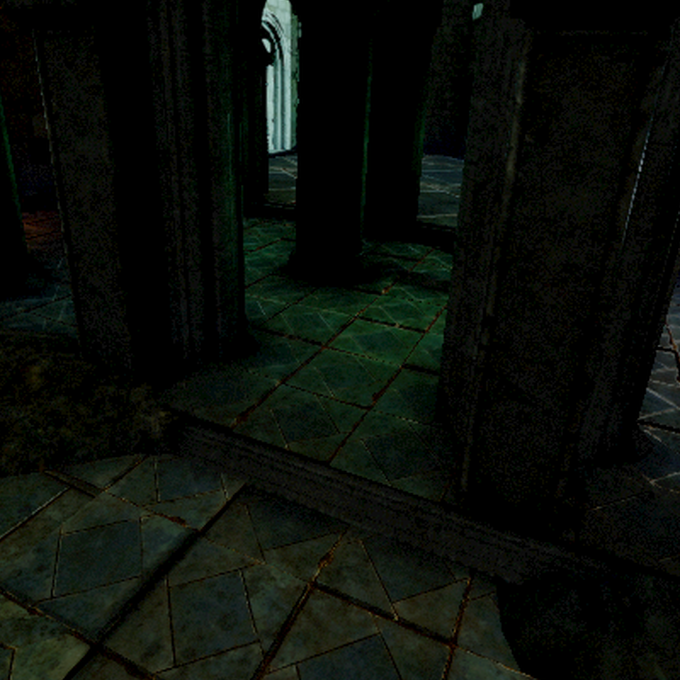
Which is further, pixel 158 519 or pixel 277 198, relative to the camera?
pixel 277 198

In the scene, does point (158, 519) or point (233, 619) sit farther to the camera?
point (158, 519)

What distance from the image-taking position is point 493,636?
2.99 metres

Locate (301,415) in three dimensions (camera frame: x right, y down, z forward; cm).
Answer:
(-31, 57, 434)

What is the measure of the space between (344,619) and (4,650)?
1.67m

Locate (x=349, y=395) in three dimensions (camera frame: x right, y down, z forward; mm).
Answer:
(71, 443, 4640)

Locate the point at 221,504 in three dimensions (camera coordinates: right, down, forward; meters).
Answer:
(-0.79, 1.06, 3.70)

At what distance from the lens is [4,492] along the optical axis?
372cm

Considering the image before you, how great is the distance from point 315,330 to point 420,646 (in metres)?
3.29

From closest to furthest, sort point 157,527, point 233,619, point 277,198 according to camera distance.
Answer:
point 233,619 < point 157,527 < point 277,198

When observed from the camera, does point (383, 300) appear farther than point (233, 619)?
Yes

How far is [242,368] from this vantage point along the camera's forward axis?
16.3 feet

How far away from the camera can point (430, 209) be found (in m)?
10.6

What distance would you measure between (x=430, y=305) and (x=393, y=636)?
4.06 meters

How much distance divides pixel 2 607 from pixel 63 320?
341 centimetres

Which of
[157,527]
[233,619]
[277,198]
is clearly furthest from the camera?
[277,198]

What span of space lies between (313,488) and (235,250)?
214 cm

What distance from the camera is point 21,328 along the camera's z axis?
552cm

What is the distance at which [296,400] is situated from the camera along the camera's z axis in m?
4.53

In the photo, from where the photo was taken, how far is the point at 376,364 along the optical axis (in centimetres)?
514

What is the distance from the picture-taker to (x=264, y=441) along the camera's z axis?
4.02 metres

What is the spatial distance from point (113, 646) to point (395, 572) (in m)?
1.52

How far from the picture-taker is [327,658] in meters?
2.86
